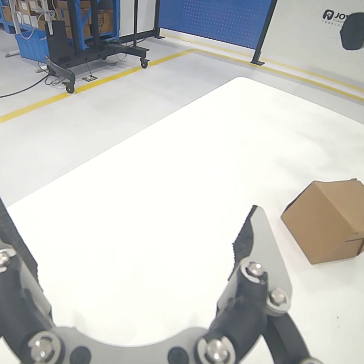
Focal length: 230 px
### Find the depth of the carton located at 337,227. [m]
About 0.30 meters

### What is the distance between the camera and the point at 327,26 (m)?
About 2.56 meters

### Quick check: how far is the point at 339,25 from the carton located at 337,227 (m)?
About 3.03 meters

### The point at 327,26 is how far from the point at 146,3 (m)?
About 2.18 meters

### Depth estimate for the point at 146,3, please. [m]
About 3.13 meters

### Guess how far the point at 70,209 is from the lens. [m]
About 0.31 meters

